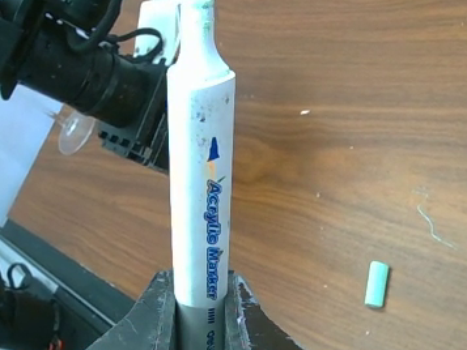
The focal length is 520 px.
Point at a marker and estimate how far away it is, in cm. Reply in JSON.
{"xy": [200, 79], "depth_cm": 9.3}
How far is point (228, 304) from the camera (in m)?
0.118
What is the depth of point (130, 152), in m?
0.450
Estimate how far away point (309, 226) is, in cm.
41.8
